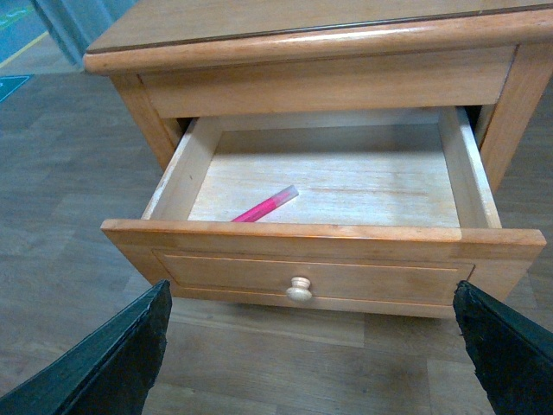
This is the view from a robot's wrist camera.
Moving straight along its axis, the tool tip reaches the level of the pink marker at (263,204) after 306 mm.
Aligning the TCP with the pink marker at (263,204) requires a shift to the left.
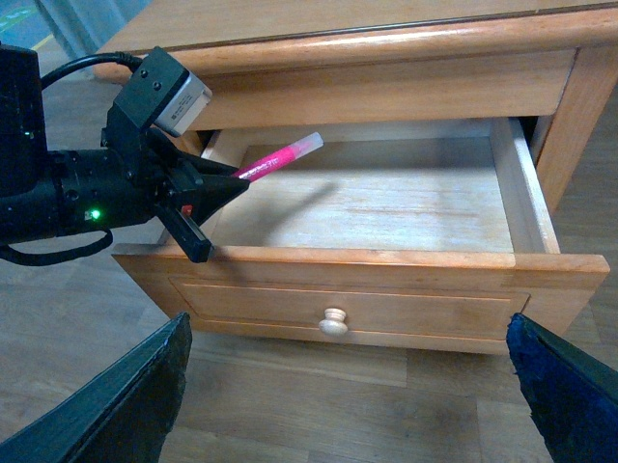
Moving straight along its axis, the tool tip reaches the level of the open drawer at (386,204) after 327 mm.
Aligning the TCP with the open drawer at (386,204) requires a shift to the right.
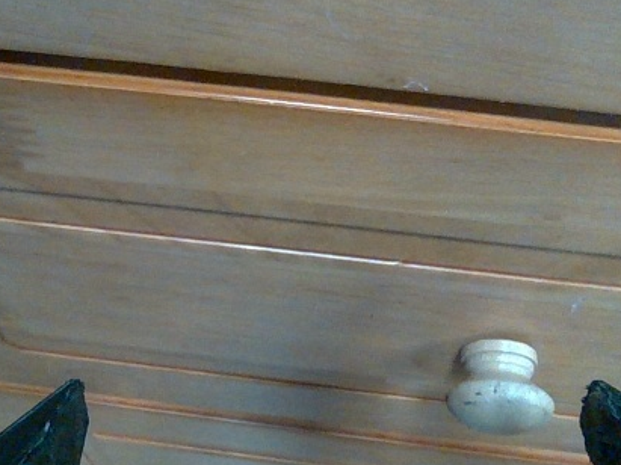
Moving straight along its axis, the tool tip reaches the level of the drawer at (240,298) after 48 mm.
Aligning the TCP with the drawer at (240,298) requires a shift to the left.
